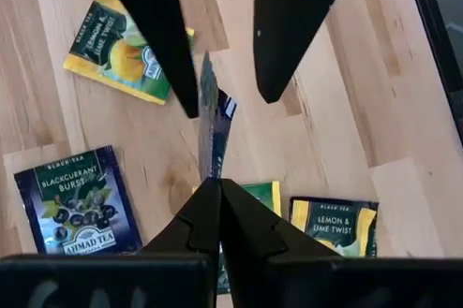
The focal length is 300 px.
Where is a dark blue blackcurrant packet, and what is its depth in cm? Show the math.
Position in the image: (72, 189)
Edge pixels: (30, 226), (127, 196)
Apparent size = sqrt((127 - 30)^2 + (226 - 196)^2) = 102 px
Actual size ≈ 6.5 cm
Distance = focal length * actual size / apparent size = 300 * 6.5 / 102 = 19.1 cm
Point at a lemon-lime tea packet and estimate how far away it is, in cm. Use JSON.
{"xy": [112, 58], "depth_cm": 22.0}
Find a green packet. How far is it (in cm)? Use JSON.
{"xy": [336, 220], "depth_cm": 22.2}
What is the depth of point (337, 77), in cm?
25.1
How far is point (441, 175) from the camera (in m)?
0.25
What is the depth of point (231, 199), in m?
0.09
